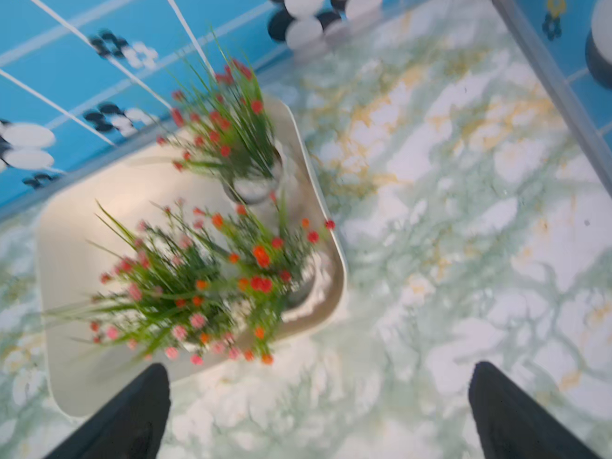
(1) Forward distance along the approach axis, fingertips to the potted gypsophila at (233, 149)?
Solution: 241 mm.
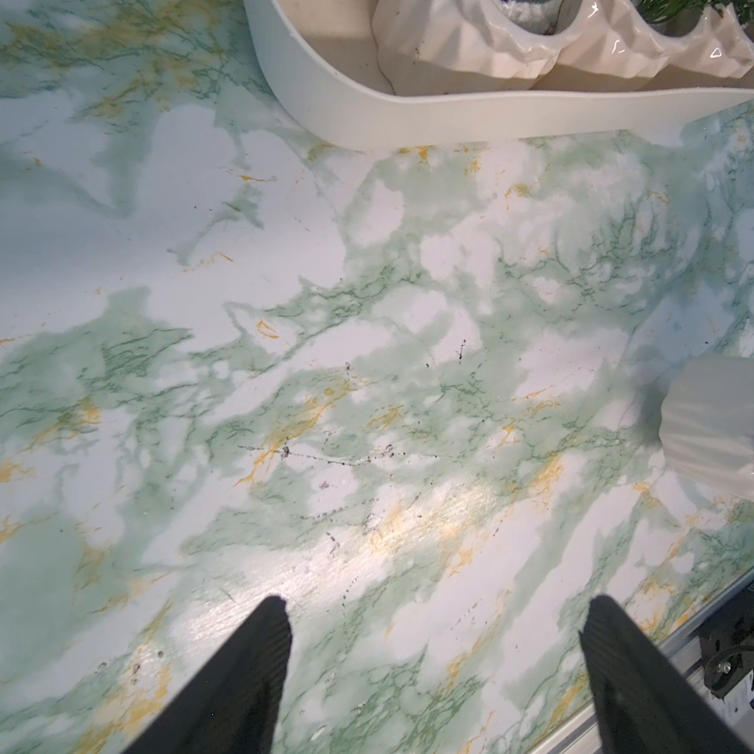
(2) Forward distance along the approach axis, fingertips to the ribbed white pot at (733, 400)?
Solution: 198 mm.
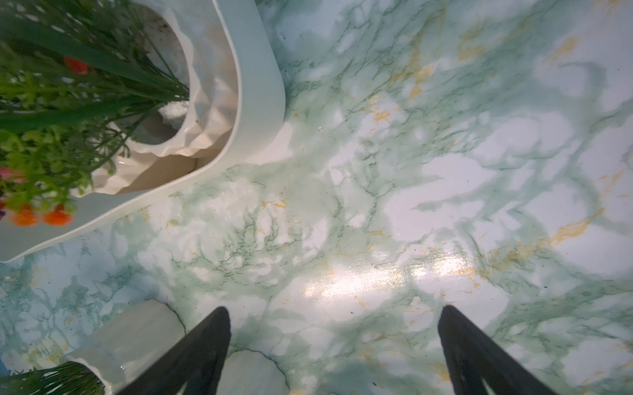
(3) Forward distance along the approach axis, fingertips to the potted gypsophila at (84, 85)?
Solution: 43 mm.
